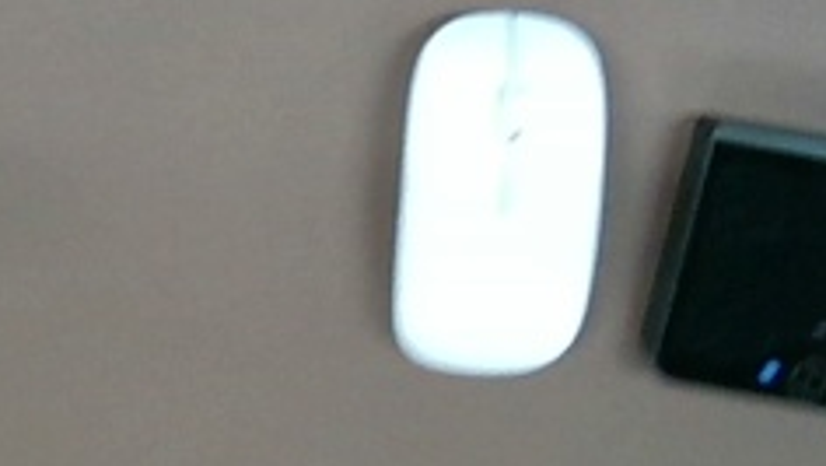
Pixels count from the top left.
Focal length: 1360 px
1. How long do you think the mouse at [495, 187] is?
roughly 11.3 centimetres
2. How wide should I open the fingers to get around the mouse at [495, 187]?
roughly 5.9 centimetres
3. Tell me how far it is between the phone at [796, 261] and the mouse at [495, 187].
roughly 9.7 centimetres
